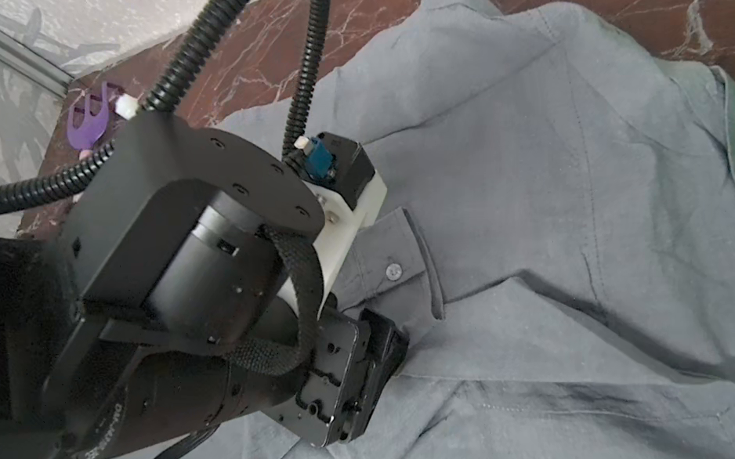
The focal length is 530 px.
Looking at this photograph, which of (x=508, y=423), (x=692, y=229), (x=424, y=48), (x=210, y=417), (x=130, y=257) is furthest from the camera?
(x=424, y=48)

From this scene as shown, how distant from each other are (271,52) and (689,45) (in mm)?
424

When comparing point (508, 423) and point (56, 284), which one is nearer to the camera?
point (56, 284)

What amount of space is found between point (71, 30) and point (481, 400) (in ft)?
2.58

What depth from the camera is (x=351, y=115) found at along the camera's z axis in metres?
0.46

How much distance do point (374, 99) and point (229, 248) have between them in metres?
0.29

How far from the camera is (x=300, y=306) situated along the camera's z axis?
8.30 inches

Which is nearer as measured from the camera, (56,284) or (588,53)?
(56,284)

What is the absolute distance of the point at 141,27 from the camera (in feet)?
2.59

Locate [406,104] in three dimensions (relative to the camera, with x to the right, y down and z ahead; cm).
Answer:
(3.3, -9.5, 42.6)

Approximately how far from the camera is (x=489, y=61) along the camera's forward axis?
1.245 ft

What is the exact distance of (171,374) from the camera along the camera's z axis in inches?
8.39

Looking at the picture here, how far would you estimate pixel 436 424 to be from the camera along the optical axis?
33.9 cm

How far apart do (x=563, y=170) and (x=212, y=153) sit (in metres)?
0.23

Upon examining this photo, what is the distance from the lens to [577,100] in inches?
13.10

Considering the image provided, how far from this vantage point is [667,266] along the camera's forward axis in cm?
28.1

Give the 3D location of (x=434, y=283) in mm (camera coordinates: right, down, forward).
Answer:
(47, 35, 358)

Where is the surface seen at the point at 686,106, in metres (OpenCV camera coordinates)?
(0.191, -0.068, 0.295)

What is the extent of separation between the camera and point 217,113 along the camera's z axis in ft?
2.02

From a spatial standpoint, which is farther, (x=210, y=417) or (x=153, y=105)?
(x=210, y=417)

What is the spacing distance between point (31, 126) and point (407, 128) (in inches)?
28.34

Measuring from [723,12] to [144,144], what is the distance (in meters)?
0.37

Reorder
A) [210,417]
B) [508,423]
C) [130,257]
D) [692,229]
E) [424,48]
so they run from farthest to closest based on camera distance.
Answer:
[424,48] > [508,423] > [692,229] > [210,417] > [130,257]
